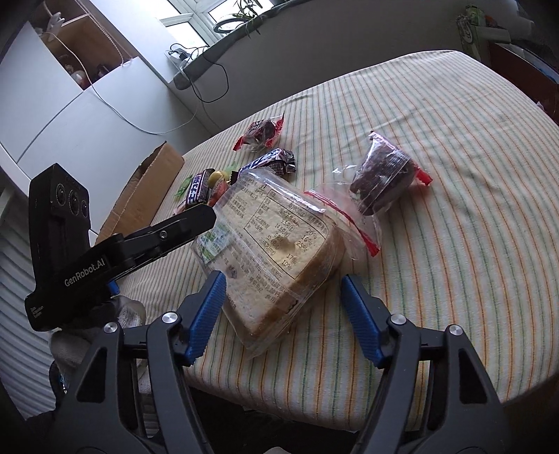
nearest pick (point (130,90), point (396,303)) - point (396,303)
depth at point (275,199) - 13.3 centimeters
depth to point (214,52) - 55.4 centimeters
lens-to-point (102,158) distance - 43.5 centimeters
